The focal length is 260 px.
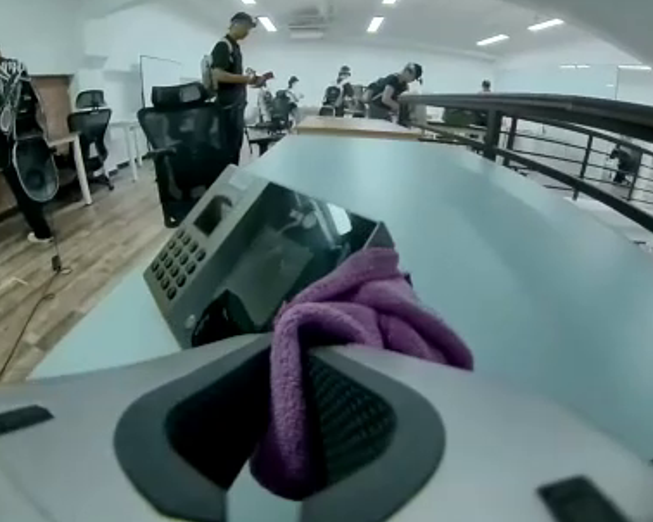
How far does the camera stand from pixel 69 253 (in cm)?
129.8

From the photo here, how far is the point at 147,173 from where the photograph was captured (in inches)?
111.73

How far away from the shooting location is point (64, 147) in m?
1.72

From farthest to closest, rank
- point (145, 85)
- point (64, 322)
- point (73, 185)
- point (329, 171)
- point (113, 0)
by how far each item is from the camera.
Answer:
point (145, 85)
point (73, 185)
point (113, 0)
point (64, 322)
point (329, 171)

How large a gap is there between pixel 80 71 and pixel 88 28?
55.7cm

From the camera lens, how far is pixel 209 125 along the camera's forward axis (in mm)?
1280

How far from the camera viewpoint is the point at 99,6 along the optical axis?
129.3 cm

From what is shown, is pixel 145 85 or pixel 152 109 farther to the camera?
pixel 145 85

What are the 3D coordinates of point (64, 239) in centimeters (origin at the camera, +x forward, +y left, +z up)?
(139.4, 196.1, 5.8)

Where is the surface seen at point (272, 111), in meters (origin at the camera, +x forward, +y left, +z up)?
(4.599, 1.051, 3.009)

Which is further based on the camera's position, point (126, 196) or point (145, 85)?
point (145, 85)

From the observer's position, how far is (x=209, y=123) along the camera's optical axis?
4.194 ft

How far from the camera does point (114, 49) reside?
6.446 feet

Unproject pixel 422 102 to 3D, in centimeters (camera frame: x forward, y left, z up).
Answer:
(169.2, -76.1, 113.9)

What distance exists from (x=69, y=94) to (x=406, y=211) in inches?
148.75

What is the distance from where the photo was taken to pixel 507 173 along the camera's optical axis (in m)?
0.75

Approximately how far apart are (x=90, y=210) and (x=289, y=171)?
2470 millimetres

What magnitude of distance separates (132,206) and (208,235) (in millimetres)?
2528

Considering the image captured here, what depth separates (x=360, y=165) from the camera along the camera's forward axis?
67.8 centimetres

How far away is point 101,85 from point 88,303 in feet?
10.00

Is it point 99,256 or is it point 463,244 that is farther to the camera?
point 99,256

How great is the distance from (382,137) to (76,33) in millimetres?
3577

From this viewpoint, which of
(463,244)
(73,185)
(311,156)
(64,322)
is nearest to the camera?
(463,244)
